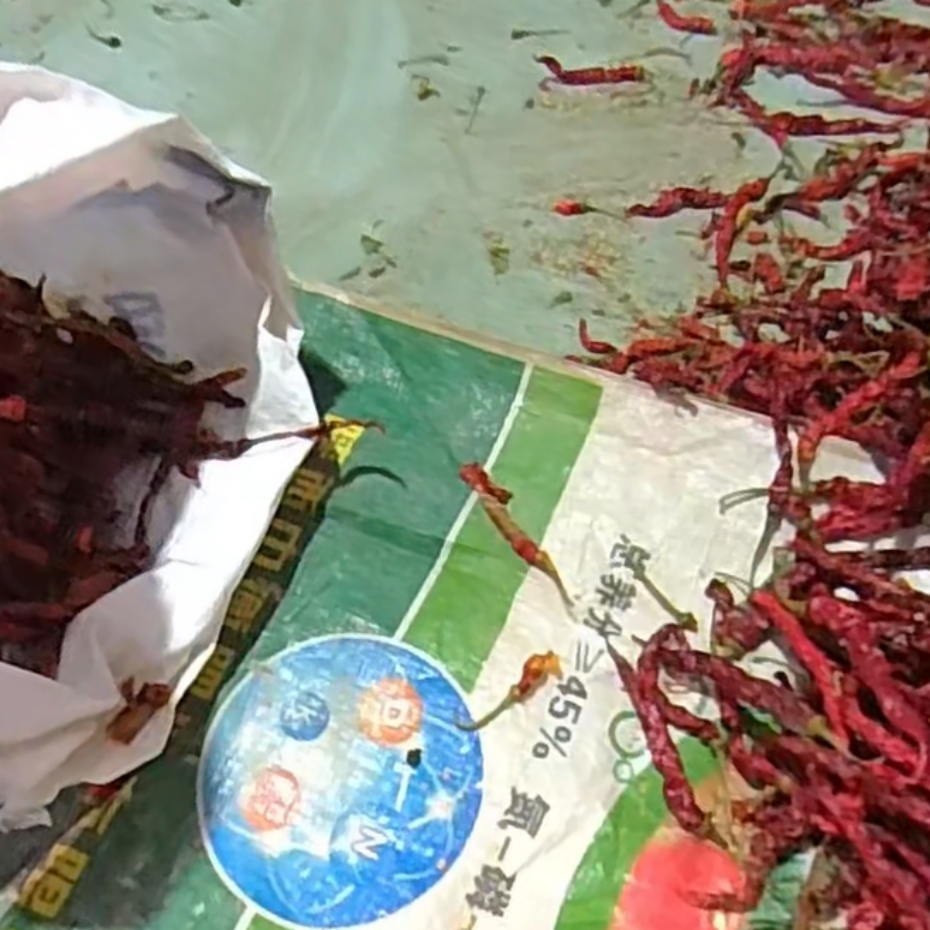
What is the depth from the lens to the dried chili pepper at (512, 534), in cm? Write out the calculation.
Edges: (467, 463), (572, 612)
Actual size parallel to the image plane ≈ 10.7 cm
Size in pixels = √((572 - 467)² + (612 - 463)²) = 182 px
Focal length ≈ 950 px
Depth = focal length · actual size / size in pixels = 950 · 10.7 / 182 = 55.9 cm
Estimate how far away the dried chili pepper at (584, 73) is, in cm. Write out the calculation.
Edges: (536, 61), (645, 72)
Actual size parallel to the image plane ≈ 9.5 cm
Size in pixels = √((645 - 536)² + (72 - 61)²) = 110 px
Depth = focal length · actual size / size in pixels = 950 · 9.5 / 110 = 82.0 cm
